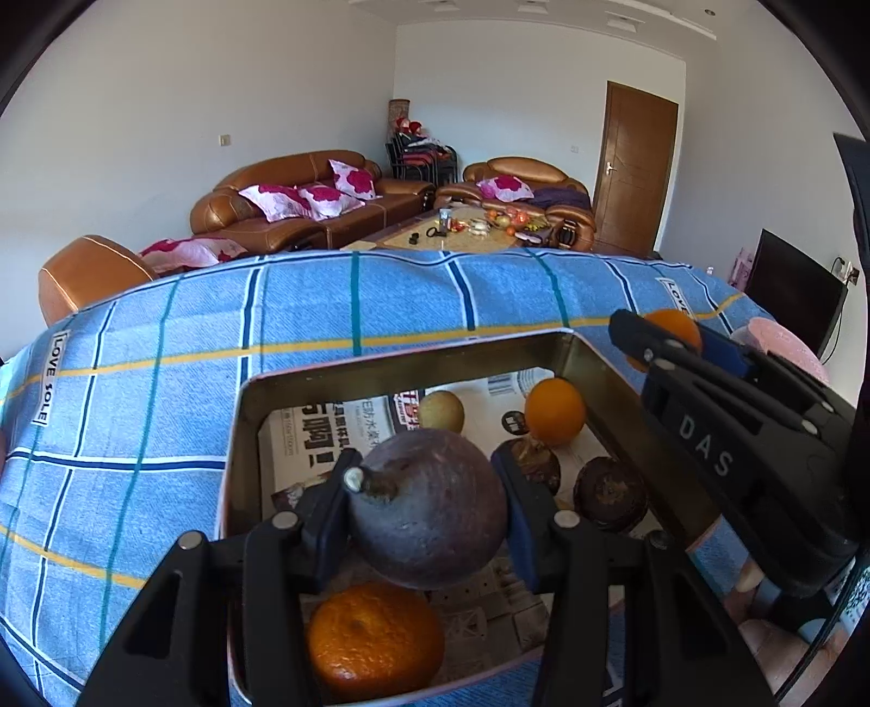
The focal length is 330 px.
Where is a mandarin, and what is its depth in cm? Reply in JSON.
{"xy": [376, 641], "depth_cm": 7.3}
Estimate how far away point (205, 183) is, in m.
1.680
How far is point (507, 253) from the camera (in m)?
0.265
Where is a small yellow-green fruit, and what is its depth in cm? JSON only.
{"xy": [442, 411], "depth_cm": 16.8}
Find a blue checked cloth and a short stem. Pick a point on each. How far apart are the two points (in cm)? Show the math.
Blue checked cloth: at (354, 304), depth ≈ 22.1 cm
Short stem: at (379, 487), depth ≈ 7.8 cm
Offset across the image ≈ 8.3 cm
Depth offset = 22.1 - 7.8 = 14.3 cm
Straight-line distance = √(offset across the image² + depth offset²) = √(8.3² + 14.3²) = 16.5 cm
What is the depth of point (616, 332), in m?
0.134
